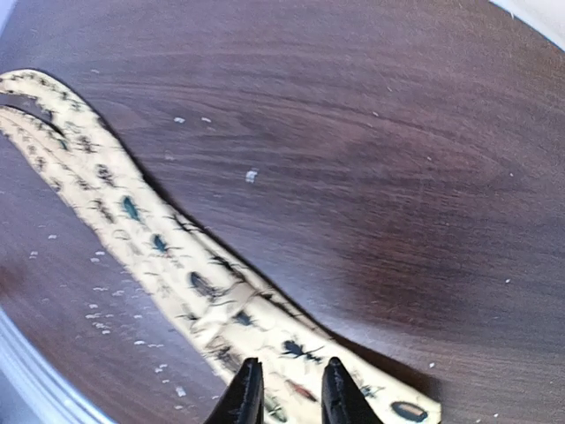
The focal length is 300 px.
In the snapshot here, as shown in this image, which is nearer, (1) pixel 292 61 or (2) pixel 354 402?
(2) pixel 354 402

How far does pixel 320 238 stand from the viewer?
15.5cm

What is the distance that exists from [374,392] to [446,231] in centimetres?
9.4

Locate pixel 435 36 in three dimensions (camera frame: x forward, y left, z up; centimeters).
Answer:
(13.8, -8.6, 10.0)

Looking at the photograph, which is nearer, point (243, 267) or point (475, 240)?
point (475, 240)

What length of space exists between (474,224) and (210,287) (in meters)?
0.150

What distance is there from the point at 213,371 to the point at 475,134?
0.209 metres

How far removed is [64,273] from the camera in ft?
0.723

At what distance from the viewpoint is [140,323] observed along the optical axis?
18.9 centimetres

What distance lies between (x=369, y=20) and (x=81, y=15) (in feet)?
1.062

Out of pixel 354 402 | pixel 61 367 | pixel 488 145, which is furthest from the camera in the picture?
pixel 61 367

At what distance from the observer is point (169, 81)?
0.189 meters

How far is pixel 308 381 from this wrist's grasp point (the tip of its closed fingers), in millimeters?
65

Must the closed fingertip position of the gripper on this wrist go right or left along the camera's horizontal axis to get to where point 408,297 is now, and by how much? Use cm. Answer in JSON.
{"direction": "right", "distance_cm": 6.0}

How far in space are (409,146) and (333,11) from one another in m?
0.098

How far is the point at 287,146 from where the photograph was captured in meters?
0.161

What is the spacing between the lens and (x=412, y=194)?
142 millimetres

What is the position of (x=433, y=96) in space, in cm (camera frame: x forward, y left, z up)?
(13.9, -7.8, 6.0)

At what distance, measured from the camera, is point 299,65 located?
0.528 feet

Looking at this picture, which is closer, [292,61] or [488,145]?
[488,145]

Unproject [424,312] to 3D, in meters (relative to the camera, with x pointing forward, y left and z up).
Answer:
(0.137, -0.071, -0.053)

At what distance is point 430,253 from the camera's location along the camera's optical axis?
0.453ft

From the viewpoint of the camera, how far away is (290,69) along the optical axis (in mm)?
163

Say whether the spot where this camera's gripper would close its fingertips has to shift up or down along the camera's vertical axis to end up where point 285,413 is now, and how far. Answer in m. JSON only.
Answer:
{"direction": "down", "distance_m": 0.064}

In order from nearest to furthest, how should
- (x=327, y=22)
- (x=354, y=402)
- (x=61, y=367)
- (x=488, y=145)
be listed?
(x=354, y=402) → (x=488, y=145) → (x=327, y=22) → (x=61, y=367)

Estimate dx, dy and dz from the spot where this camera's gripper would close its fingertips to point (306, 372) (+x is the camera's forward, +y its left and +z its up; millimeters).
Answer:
(54, -9, -33)

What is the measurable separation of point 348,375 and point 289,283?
8.4 centimetres
